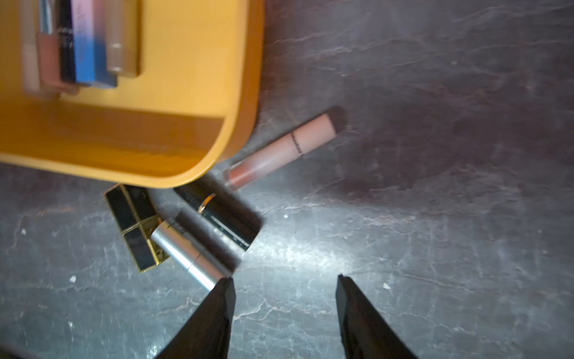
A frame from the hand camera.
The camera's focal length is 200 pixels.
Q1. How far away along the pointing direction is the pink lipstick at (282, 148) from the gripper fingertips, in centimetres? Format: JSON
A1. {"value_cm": 7.9}

